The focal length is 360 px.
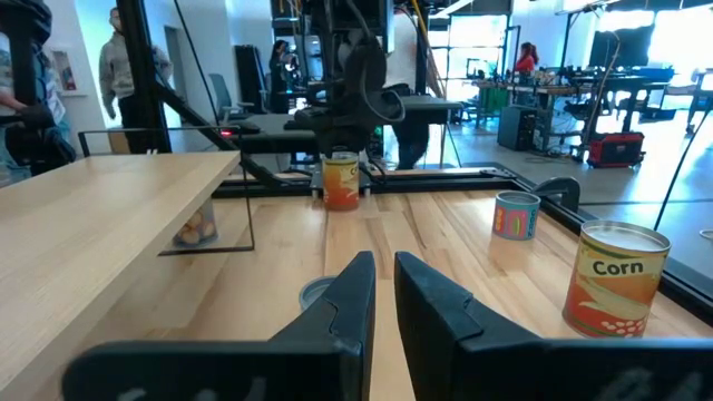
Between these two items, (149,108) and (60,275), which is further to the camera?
(149,108)

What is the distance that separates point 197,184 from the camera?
0.339 m

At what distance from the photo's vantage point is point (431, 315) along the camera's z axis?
0.076 meters

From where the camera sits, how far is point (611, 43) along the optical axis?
3785 mm

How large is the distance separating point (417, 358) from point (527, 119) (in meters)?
5.246

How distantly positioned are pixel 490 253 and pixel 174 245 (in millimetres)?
469

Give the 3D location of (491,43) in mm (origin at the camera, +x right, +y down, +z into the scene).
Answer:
(1781, -2072, 4699)

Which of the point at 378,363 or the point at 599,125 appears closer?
the point at 378,363

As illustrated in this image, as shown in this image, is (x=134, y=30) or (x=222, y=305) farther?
(x=134, y=30)

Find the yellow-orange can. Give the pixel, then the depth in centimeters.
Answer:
(615, 280), 31.9 centimeters

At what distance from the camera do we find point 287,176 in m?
0.859

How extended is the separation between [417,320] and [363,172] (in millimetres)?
702

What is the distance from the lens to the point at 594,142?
4.048 meters

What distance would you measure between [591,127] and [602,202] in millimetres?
1504

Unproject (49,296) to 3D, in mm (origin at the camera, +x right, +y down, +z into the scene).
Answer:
(-145, 45, 168)

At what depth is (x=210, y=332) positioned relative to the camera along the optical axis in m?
0.363

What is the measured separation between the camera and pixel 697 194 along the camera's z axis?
3.194 metres

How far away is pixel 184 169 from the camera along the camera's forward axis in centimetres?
38.9
